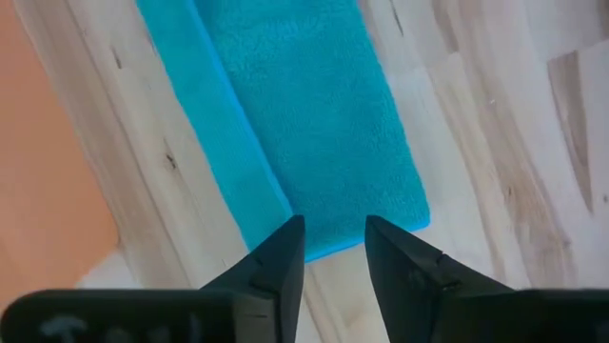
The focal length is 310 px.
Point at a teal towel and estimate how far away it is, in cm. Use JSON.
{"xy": [273, 68], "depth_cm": 19.8}
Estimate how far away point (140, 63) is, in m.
0.207
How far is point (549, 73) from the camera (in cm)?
19.3
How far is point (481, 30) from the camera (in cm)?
19.2
